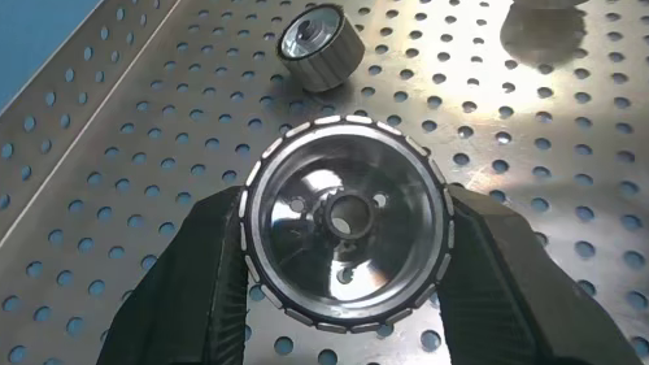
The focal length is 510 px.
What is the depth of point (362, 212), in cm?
9.3
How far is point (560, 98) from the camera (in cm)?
21.6
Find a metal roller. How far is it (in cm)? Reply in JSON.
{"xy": [321, 47], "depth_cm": 21.6}
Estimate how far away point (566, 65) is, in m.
0.227
